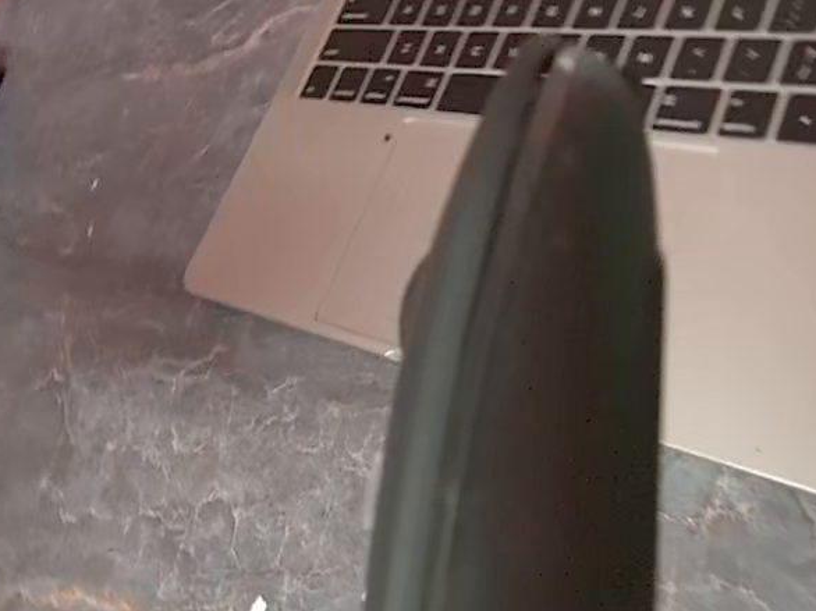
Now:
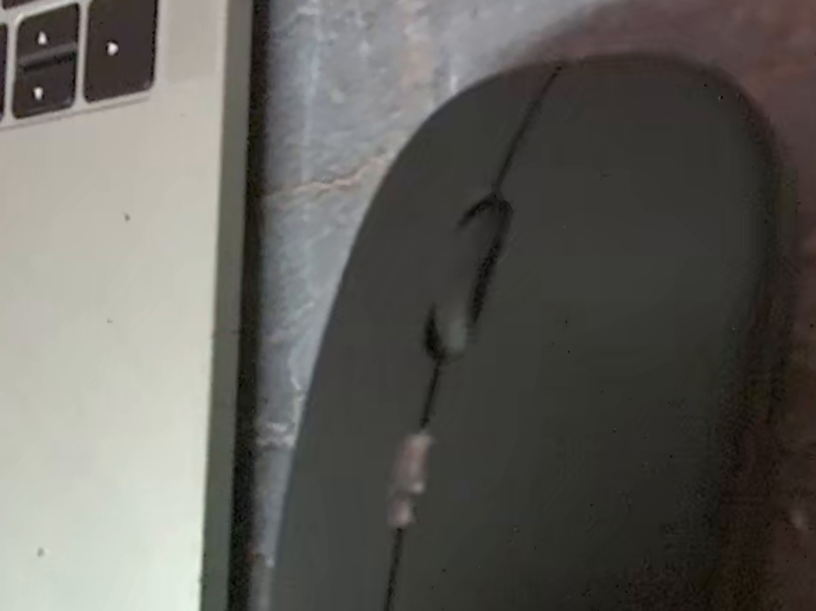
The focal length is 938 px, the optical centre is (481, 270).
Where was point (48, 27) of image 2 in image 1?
out of view
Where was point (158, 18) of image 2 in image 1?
out of view
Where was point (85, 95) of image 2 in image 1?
out of view
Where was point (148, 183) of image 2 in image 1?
out of view
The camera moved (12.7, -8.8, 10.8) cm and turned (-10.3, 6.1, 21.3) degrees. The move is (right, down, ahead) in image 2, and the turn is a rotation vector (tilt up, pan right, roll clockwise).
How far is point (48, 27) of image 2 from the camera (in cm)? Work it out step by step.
Same point in image 1: out of view, so can't triangulate
Depth by eye: about 15.8 cm
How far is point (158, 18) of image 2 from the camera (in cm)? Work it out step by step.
Same point in image 1: out of view, so can't triangulate
Depth by eye: about 14.4 cm
